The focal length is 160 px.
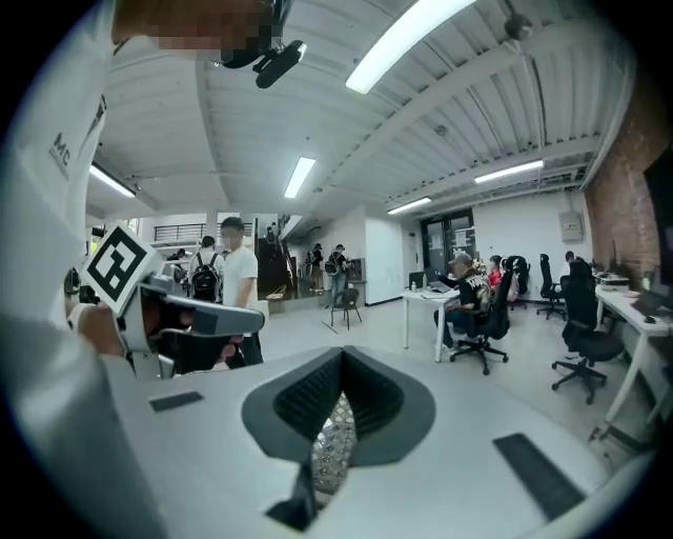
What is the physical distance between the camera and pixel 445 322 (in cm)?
163.8

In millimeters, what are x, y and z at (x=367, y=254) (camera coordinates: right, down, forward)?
(601, -319, 3923)

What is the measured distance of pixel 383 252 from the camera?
4.171m

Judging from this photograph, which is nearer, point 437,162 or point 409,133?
point 409,133

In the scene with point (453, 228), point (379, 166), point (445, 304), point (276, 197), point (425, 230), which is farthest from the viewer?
point (425, 230)

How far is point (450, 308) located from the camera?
154.2 centimetres

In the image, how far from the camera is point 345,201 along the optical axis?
3.819 m

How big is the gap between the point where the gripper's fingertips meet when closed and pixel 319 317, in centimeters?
344.3

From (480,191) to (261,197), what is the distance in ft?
15.814

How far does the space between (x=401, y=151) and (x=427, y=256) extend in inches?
140.06

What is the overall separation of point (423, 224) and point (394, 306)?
288.2cm

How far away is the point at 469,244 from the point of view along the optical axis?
3.629 m

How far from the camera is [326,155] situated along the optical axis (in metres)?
2.067

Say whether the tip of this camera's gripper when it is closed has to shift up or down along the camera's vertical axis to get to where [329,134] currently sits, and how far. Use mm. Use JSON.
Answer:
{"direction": "up", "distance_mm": 1721}

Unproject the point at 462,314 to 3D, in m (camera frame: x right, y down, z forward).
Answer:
(1.264, 0.504, 1.424)

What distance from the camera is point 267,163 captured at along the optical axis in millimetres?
2059

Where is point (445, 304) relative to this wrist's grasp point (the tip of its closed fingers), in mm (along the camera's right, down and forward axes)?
(1041, 331, 1323)

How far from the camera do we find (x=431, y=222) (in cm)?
450.3

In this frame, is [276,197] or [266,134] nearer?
[266,134]

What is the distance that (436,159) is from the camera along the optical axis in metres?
2.104

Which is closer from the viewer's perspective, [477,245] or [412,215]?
[477,245]

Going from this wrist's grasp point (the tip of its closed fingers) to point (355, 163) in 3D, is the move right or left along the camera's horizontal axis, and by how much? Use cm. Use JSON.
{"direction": "right", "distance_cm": 18.8}

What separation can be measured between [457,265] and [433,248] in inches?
134.51

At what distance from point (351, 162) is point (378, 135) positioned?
2.035 ft

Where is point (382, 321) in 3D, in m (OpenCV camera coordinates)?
(0.739, 1.044, 2.894)

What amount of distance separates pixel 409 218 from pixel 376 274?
2237mm

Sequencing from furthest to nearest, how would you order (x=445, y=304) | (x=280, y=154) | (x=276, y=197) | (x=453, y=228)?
(x=453, y=228), (x=276, y=197), (x=280, y=154), (x=445, y=304)
